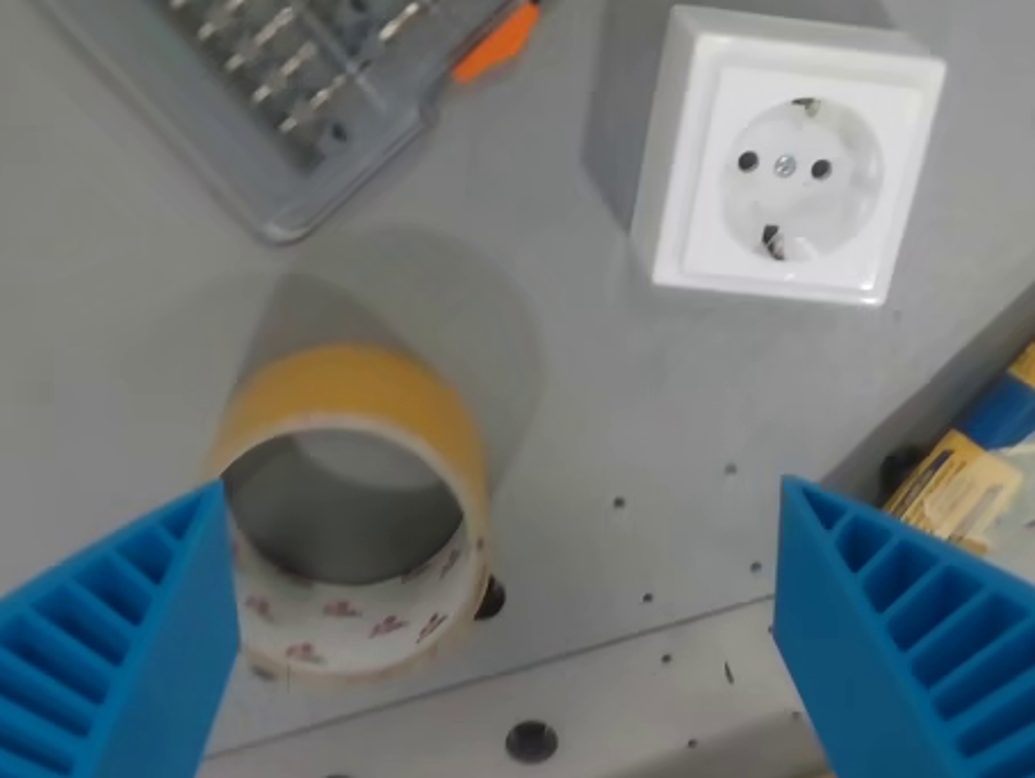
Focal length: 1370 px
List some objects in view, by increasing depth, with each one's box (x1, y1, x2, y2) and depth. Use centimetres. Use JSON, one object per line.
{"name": "white power socket", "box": [631, 7, 946, 306], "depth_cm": 35.2}
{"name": "yellow tape roll", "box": [210, 345, 488, 680], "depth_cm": 41.3}

